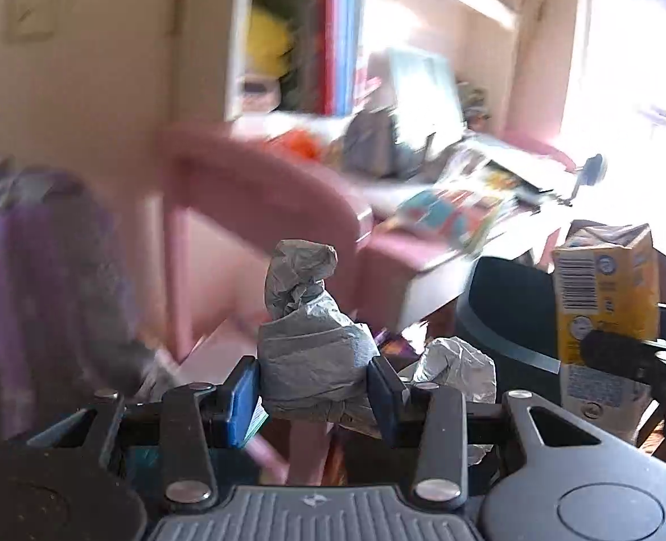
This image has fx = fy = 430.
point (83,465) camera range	59 mm
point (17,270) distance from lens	510 mm
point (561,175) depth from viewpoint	946 mm
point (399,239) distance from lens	490 mm
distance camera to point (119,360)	609 mm
